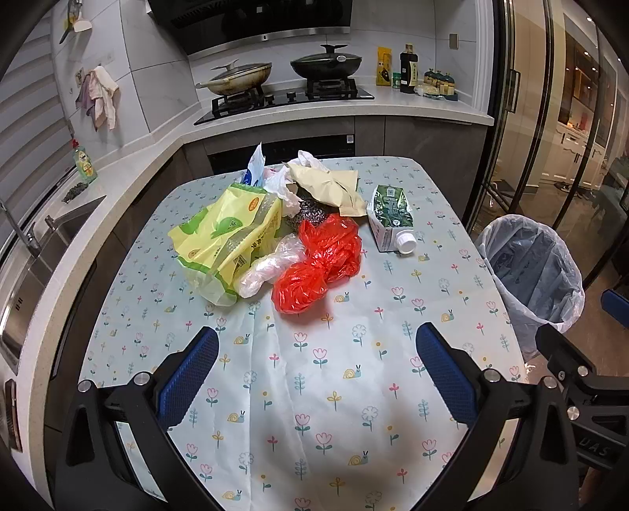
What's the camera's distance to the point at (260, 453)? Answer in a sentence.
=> The camera sees the point at (260, 453) at a depth of 0.181 meters.
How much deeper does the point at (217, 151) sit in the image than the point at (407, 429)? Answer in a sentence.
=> The point at (217, 151) is more remote from the camera than the point at (407, 429) by 0.657 meters.
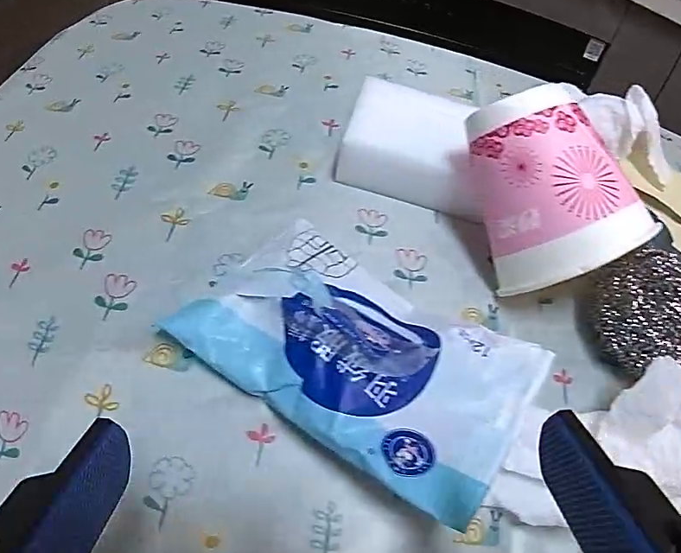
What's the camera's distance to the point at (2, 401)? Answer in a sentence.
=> The camera sees the point at (2, 401) at a depth of 0.175 meters.
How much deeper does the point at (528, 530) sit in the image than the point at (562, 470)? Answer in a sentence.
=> The point at (528, 530) is more remote from the camera than the point at (562, 470) by 0.081 meters.
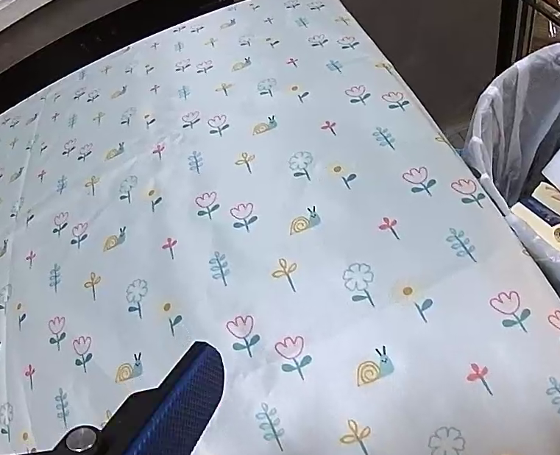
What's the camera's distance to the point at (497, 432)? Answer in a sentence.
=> The camera sees the point at (497, 432) at a depth of 0.170 meters.
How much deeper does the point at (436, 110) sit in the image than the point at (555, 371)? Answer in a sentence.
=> The point at (436, 110) is more remote from the camera than the point at (555, 371) by 0.984 meters.
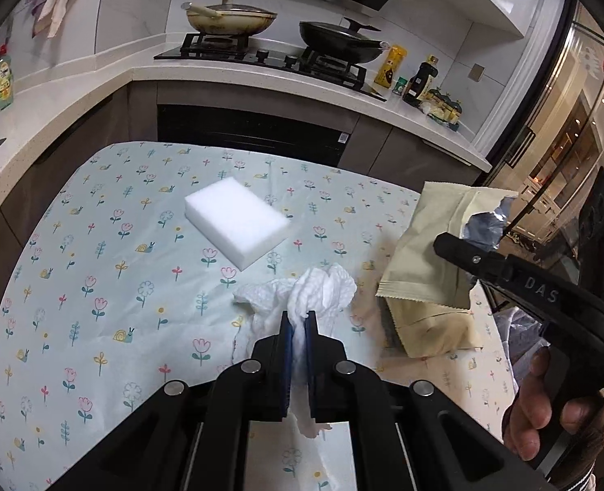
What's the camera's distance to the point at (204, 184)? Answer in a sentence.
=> The camera sees the point at (204, 184) at a depth of 0.310 meters.
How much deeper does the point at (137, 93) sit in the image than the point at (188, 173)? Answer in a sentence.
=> The point at (137, 93) is more remote from the camera than the point at (188, 173) by 0.174 meters.
